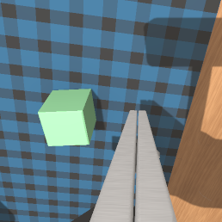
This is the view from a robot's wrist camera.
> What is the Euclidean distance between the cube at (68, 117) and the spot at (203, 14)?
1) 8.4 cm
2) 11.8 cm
2
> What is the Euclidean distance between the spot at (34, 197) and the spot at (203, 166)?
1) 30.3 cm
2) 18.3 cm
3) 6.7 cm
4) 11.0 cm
2
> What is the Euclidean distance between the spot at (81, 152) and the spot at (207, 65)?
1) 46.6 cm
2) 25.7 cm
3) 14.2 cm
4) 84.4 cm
3
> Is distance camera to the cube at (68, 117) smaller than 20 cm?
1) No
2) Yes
2
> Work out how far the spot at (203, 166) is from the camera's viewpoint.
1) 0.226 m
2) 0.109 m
1
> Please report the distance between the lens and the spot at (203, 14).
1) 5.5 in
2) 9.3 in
1
